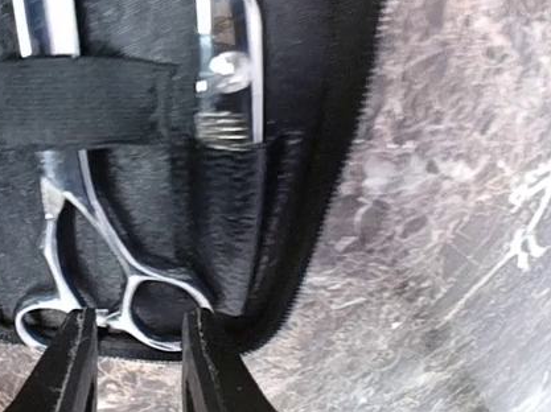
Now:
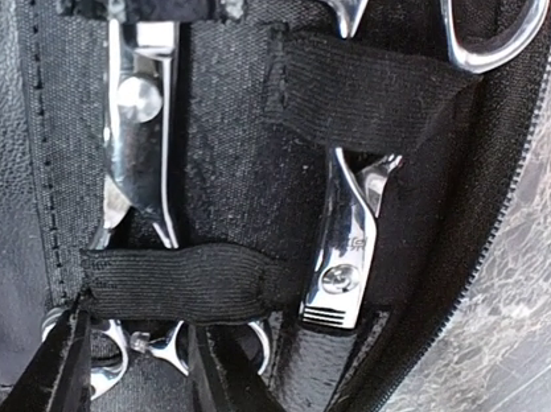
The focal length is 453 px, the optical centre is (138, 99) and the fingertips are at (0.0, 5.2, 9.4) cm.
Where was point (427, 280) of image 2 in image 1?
[330, 87]
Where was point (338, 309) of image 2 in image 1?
[238, 114]
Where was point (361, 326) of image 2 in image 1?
[270, 144]
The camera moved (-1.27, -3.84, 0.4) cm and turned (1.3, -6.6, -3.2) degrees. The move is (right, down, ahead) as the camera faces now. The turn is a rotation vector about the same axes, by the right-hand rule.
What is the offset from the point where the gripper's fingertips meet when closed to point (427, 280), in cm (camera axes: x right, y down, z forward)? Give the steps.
Match in image 1: (330, 87)
Lens distortion: too large to triangulate
Depth by eye ≈ 8.2 cm
Right of the camera ≈ 6.5 cm
Down from the camera ≈ 4.1 cm
From the fingertips = (right, down, depth) - fingertips = (6.5, 4.1, 8.2) - (0.0, 5.2, 9.4) = (6.5, -1.1, -1.2) cm
Between the fingers? no
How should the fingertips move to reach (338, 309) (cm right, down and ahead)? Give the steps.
Match in image 1: (238, 114)
Lens distortion: too large to triangulate
Depth by eye ≈ 8.5 cm
Right of the camera ≈ 4.4 cm
Down from the camera ≈ 4.6 cm
From the fingertips = (right, down, depth) - fingertips = (4.4, 4.6, 8.5) - (0.0, 5.2, 9.4) = (4.4, -0.6, -0.9) cm
Between the fingers? maybe
